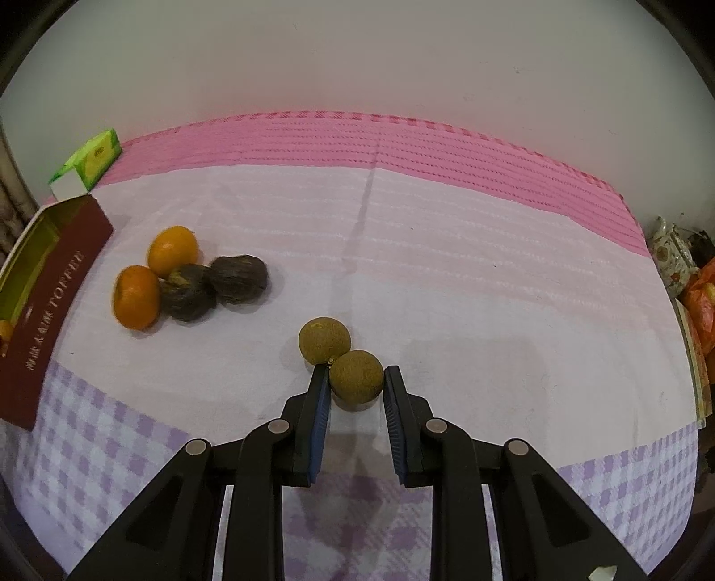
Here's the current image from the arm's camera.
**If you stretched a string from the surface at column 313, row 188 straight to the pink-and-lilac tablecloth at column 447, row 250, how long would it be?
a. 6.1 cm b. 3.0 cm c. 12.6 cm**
c.

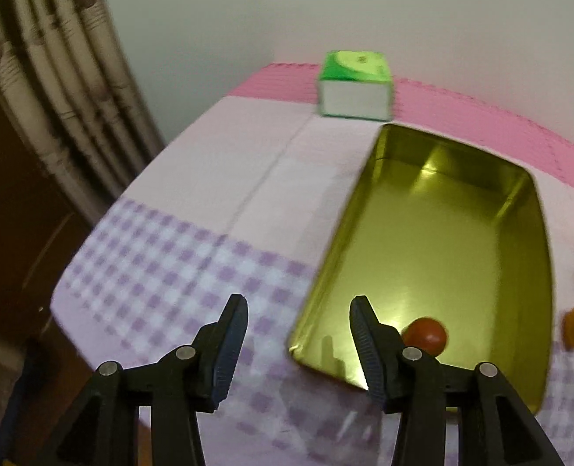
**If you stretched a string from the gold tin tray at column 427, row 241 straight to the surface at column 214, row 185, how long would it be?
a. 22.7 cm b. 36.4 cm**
a.

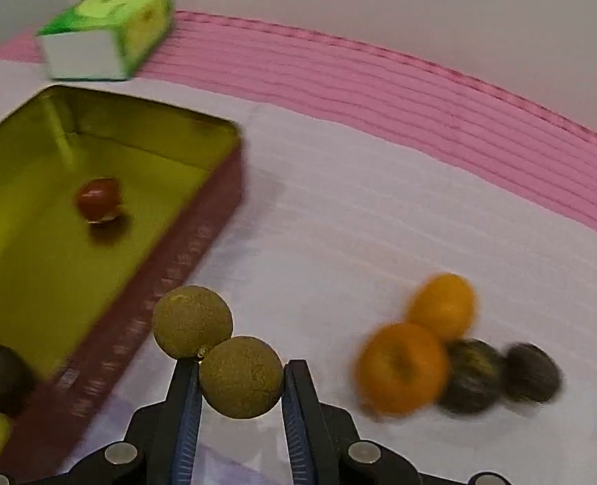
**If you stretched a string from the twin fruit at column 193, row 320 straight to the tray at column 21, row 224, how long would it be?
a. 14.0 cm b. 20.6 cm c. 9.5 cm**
b.

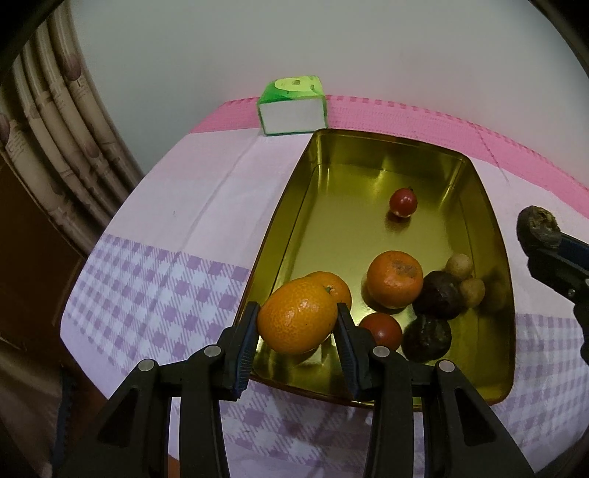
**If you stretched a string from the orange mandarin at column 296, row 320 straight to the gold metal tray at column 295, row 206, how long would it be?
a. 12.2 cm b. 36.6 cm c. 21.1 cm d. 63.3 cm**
a.

